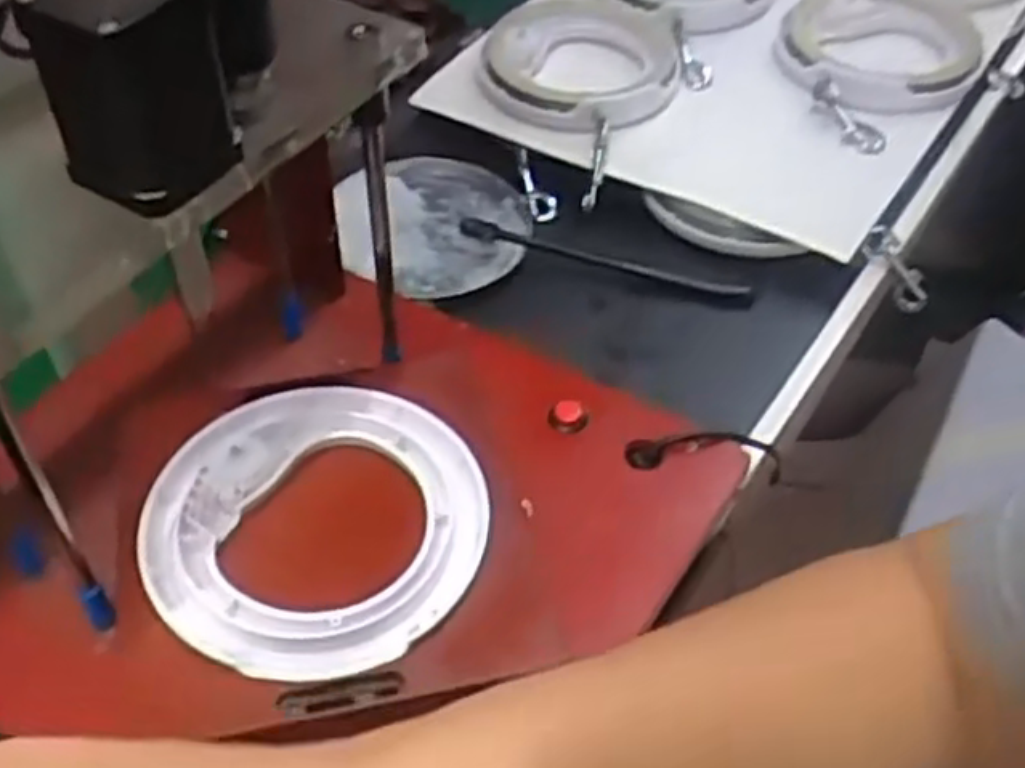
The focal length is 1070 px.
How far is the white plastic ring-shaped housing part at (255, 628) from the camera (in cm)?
42.3
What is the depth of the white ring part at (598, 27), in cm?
73.1
